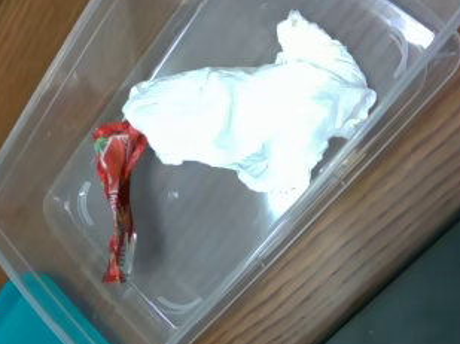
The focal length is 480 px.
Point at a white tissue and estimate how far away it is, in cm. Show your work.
Pixel: (247, 121)
Edges: (163, 163), (360, 71)
Span in pixels = sqrt((360 - 163)^2 + (163 - 71)^2) = 217 px
Actual span ≈ 15.9 cm
Depth = focal length * actual span / span in pixels = 480 * 15.9 / 217 = 35.2 cm
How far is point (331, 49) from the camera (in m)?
0.315
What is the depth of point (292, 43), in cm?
33.1
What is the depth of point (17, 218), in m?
0.397
